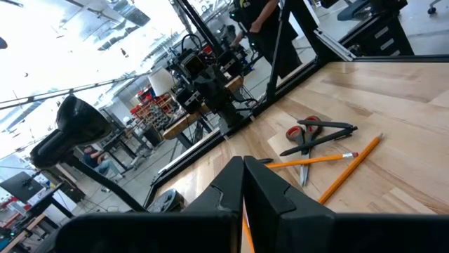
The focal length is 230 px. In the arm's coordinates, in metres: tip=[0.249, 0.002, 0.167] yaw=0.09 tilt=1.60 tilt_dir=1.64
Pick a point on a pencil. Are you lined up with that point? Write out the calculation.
Pencil: at (331, 190)
Where the gripper would land if lowered vertically: below the picture
Offset right in the picture ≈ 0.032 m
Offset up in the picture ≈ 0.175 m
Picture right, in the arm's axes = (cos(yaw), sin(yaw)) = (cos(0.09), sin(0.09)) = (0.996, 0.090)
Picture up, in the arm's axes = (-sin(yaw), cos(yaw)) = (-0.090, 0.996)
Move = offset right · picture right + offset up · picture up = 0.032 · (0.996, 0.090) + 0.175 · (-0.090, 0.996) = (0.016, 0.177) m
Goal = tip + move = (0.249, 0.002) + (0.016, 0.177) = (0.265, 0.179) m
Length of the move = √(0.016² + 0.177²) = 0.178 m
Lined up (within 0.02 m)? 0.178 ≥ 0.02, so no
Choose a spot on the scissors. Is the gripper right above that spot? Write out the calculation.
Scissors: at (302, 136)
Where the gripper would land if lowered vertically: below the picture
Offset right in the picture ≈ 0.051 m
Offset up in the picture ≈ 0.339 m
Picture right, in the arm's axes = (cos(yaw), sin(yaw)) = (cos(0.09), sin(0.09)) = (0.996, 0.090)
Picture up, in the arm's axes = (-sin(yaw), cos(yaw)) = (-0.090, 0.996)
Move = offset right · picture right + offset up · picture up = 0.051 · (0.996, 0.090) + 0.339 · (-0.090, 0.996) = (0.020, 0.342) m
Goal = tip + move = (0.249, 0.002) + (0.020, 0.342) = (0.269, 0.344) m
Length of the move = √(0.020² + 0.342²) = 0.343 m
Lined up (within 0.02 m)? 0.343 ≥ 0.02, so no
